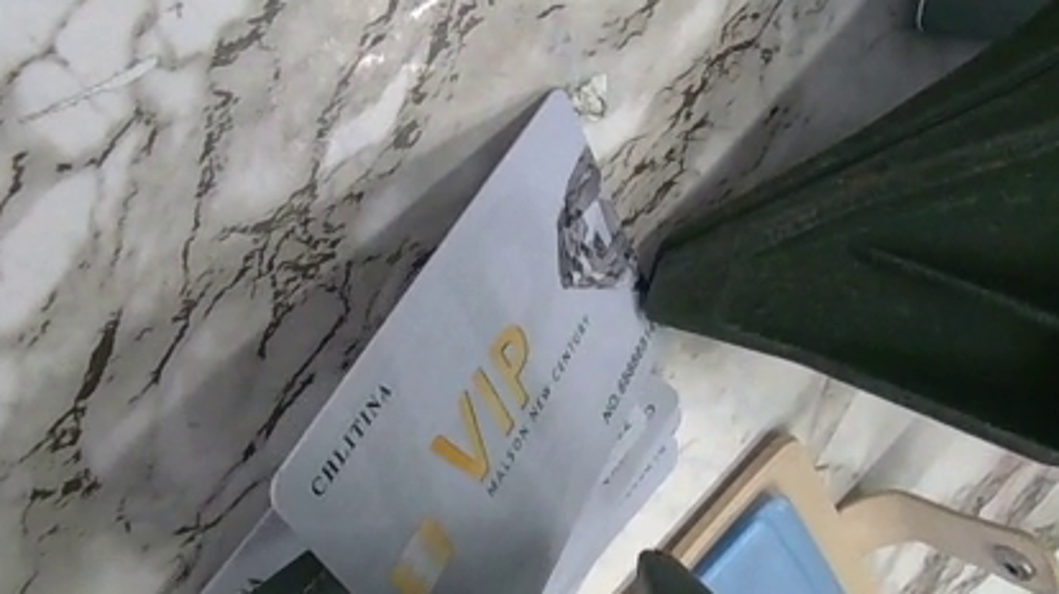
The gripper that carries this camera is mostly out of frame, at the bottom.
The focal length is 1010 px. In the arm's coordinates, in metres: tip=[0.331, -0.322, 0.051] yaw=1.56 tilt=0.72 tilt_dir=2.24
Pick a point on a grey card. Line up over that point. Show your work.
Grey card: at (441, 480)
Where the gripper would land: (481, 564)
Offset right in the picture ≈ -0.006 m
Offset up in the picture ≈ 0.015 m
Picture right, in the arm's axes = (cos(yaw), sin(yaw)) = (cos(1.56), sin(1.56)) = (0.011, 1.000)
Picture up, in the arm's axes = (-sin(yaw), cos(yaw)) = (-1.000, 0.011)
Move = offset right × picture right + offset up × picture up = -0.006 × (0.011, 1.000) + 0.015 × (-1.000, 0.011) = (-0.015, -0.006) m
Goal = tip + move = (0.331, -0.322) + (-0.015, -0.006) = (0.316, -0.328) m
Distance to move = √((-0.015)² + (-0.006)²) = 0.016 m
Lined up before the move (within 0.02 m)? 0.016 < 0.02, so yes
